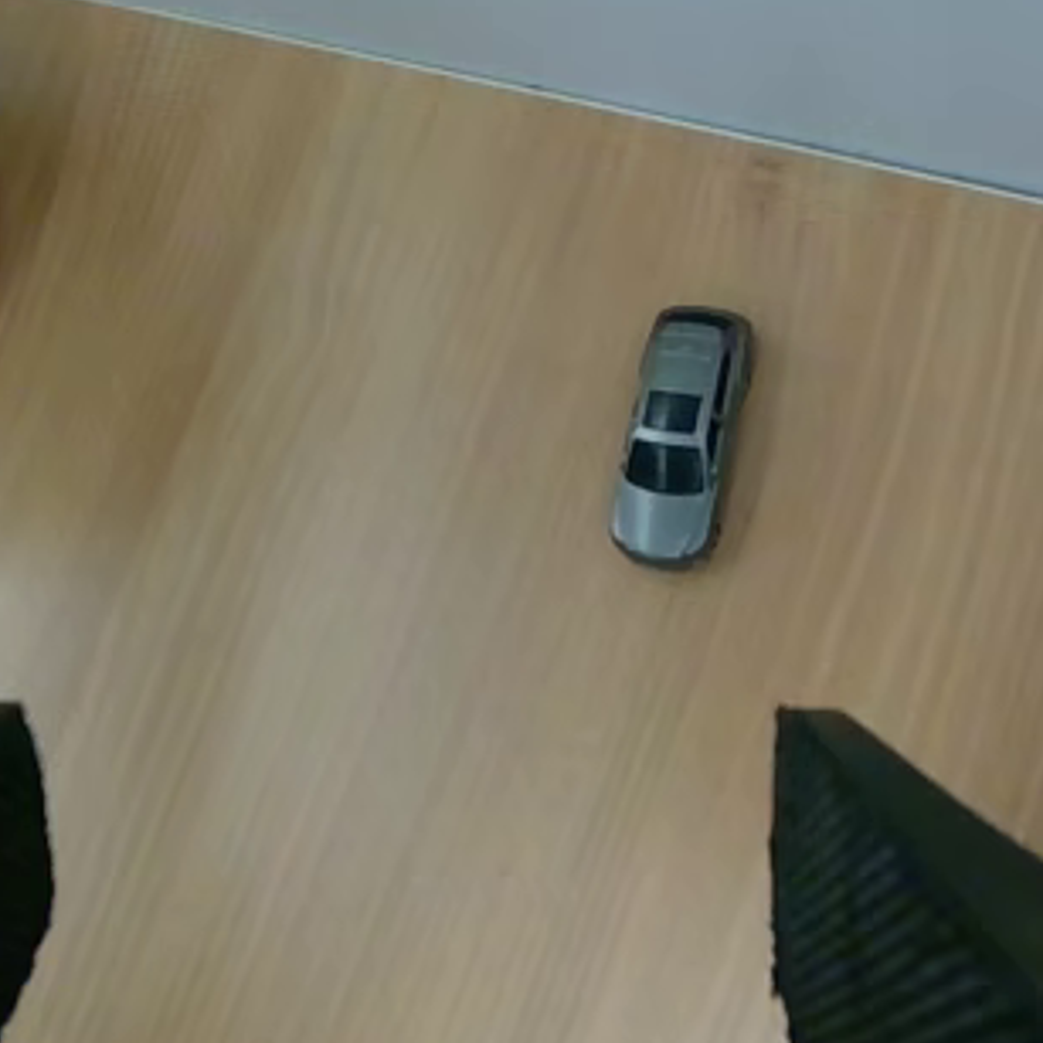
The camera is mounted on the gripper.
Query: Give the true size of the car along its longest axis. I need it in m. Answer in a sentence.
Result: A ruler laid along the car would read about 0.065 metres.
Query: Hey, how wide's the car, in m? Answer in a sentence.
Result: Measured across, the car comes to 0.024 metres.
Query: Estimate how far from the lens the car is. I need it in m. Answer in a sentence.
Result: The camera depth at the car is 0.320 metres.
